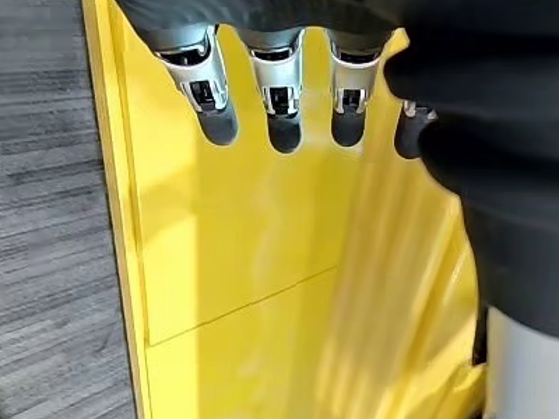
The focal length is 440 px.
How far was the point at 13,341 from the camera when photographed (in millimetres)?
733

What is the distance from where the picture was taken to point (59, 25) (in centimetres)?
60.5

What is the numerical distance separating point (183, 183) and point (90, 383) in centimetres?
52.1

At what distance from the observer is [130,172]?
21.61 inches

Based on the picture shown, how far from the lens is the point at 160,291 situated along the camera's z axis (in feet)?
2.074

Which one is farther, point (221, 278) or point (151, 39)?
point (221, 278)

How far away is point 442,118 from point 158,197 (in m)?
0.537

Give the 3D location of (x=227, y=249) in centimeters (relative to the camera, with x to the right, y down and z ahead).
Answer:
(-8.0, 6.3, 67.8)

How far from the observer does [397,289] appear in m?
0.205

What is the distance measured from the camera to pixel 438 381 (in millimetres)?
254

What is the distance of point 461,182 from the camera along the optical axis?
0.066 meters

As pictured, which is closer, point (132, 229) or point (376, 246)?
point (376, 246)

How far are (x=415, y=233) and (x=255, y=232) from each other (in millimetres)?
523

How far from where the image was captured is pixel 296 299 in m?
0.850

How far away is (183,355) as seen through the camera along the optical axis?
709 millimetres

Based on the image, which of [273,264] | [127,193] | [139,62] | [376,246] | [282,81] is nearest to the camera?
[282,81]

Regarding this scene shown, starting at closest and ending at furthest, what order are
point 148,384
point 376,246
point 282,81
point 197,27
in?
1. point 197,27
2. point 282,81
3. point 376,246
4. point 148,384

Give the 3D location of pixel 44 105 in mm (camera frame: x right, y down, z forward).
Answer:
(-320, -141, 629)

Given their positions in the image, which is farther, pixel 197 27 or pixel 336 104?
pixel 336 104

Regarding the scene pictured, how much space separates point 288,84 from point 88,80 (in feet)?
1.896

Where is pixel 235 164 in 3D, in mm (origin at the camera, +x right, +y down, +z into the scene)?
(-61, -63, 625)

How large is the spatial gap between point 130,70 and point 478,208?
1.638ft

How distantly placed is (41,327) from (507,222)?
2.753 ft
